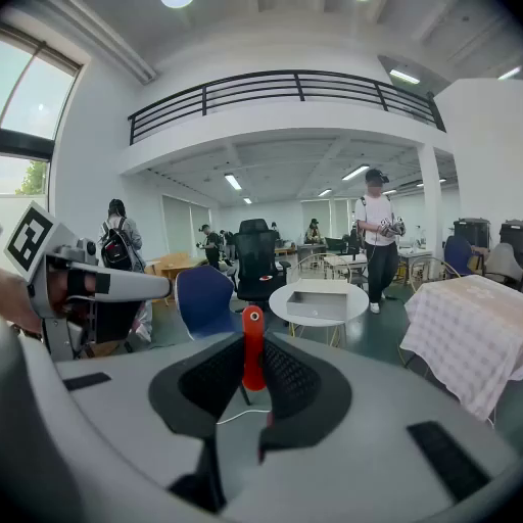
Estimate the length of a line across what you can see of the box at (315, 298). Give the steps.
Real size ~ 25.2 cm
Opposite edges: (290, 296), (347, 301)
Apparent size = sqrt((347 - 290)**2 + (301 - 296)**2) = 57 px
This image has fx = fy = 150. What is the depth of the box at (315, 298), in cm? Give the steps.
Distance = focal length * real size / apparent size = 150 * 25.2 / 57 = 66.3 cm
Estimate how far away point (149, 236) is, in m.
2.832
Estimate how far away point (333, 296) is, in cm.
62.2
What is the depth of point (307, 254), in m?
4.360
